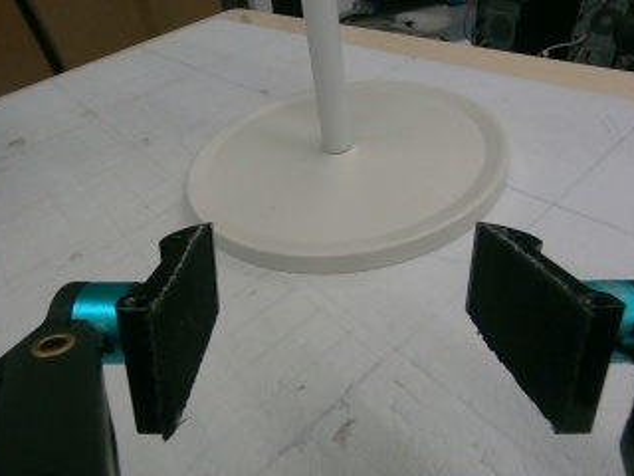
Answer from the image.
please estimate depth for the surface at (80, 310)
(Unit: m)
Around 0.074 meters.

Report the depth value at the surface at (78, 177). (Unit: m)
Around 0.339 meters.

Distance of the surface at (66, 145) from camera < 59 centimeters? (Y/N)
Y.

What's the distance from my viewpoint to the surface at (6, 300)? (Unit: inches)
Around 9.4 inches.

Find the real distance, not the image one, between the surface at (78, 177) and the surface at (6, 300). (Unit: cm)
Around 13.1 centimeters.

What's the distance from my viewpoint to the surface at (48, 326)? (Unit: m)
Around 0.068 meters.

